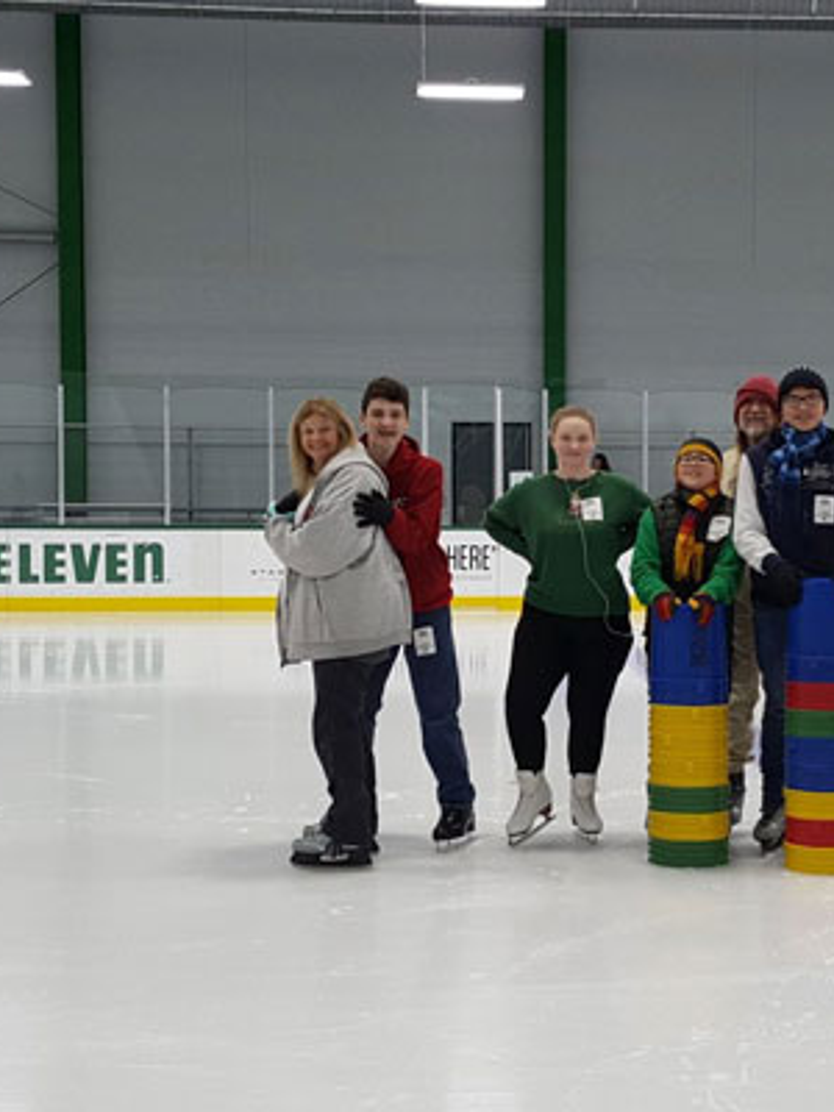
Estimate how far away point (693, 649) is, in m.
5.06
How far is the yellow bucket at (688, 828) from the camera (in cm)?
500.4
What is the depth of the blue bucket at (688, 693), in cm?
505.1
